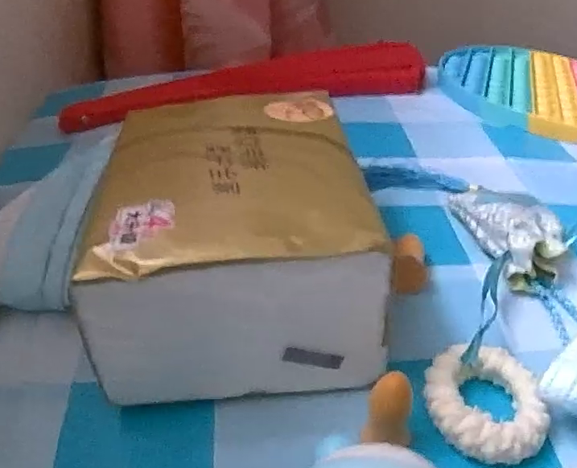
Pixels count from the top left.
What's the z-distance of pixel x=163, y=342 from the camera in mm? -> 182 mm.
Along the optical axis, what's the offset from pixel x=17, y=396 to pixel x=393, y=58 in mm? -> 257 mm.
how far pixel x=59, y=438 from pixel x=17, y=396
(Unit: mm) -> 30 mm.
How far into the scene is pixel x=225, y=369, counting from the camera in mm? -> 191 mm.
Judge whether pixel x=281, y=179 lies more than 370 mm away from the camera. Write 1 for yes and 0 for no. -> 0
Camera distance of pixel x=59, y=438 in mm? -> 190 mm.
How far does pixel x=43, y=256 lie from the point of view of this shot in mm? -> 239 mm.
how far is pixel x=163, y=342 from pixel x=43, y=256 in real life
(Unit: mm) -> 91 mm.
